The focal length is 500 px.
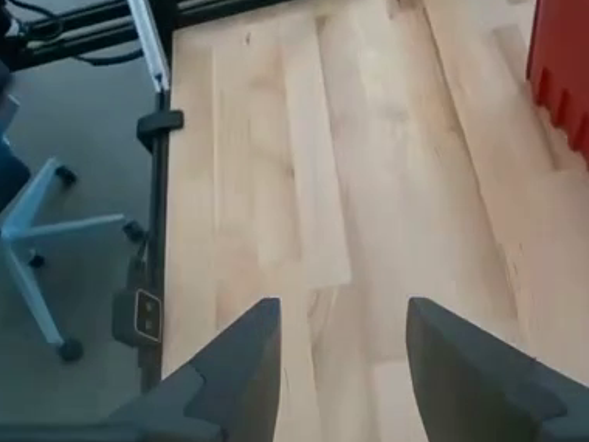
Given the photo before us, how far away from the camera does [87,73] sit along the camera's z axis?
196.8cm

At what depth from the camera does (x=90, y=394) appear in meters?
1.291

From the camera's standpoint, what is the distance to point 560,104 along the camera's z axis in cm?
47.1

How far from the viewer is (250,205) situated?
551mm

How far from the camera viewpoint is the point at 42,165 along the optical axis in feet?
5.904

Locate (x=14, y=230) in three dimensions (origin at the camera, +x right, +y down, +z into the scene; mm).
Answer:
(-849, 28, 1521)

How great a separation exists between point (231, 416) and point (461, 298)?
1.401 ft

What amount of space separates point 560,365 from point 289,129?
0.367 meters

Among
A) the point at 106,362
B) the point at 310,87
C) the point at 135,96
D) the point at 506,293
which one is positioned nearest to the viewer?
the point at 506,293

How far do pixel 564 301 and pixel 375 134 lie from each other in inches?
10.01

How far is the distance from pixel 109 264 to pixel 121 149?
1.504 feet

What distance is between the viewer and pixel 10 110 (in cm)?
130.4

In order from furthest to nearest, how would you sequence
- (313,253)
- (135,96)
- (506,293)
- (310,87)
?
(135,96) > (310,87) > (313,253) > (506,293)

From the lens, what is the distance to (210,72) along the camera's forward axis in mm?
657

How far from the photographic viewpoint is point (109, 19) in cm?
73.5

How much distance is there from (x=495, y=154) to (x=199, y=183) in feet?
1.066

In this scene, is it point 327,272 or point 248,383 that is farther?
point 327,272

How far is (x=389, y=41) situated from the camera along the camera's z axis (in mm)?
610

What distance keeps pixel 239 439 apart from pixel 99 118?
6.396 ft

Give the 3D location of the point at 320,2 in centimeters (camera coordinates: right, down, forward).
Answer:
(3.5, -29.2, 66.8)

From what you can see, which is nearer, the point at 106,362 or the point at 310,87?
the point at 310,87

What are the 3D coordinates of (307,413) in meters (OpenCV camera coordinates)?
(0.012, 0.170, 0.439)

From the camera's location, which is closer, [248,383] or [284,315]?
[248,383]
